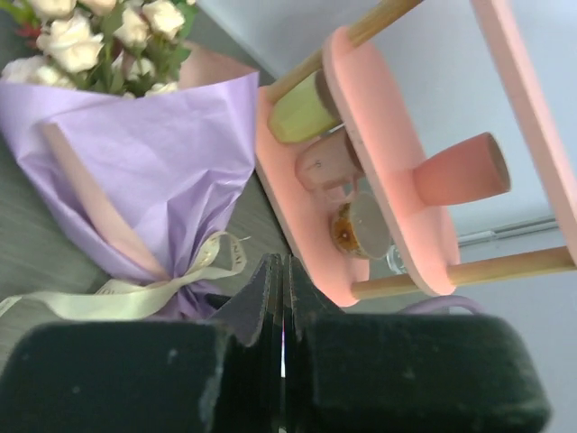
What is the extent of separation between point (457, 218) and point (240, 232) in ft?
2.344

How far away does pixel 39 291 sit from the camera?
12.38 inches

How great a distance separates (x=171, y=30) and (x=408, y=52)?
0.399 meters

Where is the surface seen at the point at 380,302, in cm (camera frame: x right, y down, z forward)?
(18.3, 16.8, 70.6)

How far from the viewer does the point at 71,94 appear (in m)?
0.281

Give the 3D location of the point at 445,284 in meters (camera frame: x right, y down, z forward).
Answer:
(0.214, 0.090, 0.481)

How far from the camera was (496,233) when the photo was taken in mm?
977

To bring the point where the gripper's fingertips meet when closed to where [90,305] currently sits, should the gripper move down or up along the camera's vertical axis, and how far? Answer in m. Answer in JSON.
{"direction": "down", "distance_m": 0.060}

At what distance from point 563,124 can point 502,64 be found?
47.0 cm

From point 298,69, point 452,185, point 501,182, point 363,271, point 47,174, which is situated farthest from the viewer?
point 363,271

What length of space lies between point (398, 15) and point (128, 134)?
345 mm

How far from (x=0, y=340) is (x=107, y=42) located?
0.277m

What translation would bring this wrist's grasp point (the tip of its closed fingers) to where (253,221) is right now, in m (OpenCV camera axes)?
(-0.049, -0.014, 0.373)

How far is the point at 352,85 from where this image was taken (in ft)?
1.446

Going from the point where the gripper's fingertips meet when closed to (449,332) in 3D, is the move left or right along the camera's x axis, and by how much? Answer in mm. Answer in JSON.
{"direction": "right", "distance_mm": 19}

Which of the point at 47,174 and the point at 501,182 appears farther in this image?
the point at 501,182

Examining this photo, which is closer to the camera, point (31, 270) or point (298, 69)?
point (31, 270)

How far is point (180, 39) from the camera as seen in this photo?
0.455 m

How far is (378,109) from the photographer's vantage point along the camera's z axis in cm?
47.4

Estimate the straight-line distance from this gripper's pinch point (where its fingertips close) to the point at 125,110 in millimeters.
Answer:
240

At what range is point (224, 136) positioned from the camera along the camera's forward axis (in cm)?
36.3

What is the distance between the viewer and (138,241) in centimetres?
32.7

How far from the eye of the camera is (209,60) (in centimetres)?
48.5

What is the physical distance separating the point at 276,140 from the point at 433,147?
1.300 feet

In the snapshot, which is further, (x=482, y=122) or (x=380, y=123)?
(x=482, y=122)

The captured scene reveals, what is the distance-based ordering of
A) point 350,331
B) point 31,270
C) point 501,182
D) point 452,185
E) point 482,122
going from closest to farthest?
point 350,331 < point 31,270 < point 501,182 < point 452,185 < point 482,122

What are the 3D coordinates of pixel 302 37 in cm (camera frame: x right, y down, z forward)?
(2.3, -31.7, 61.6)
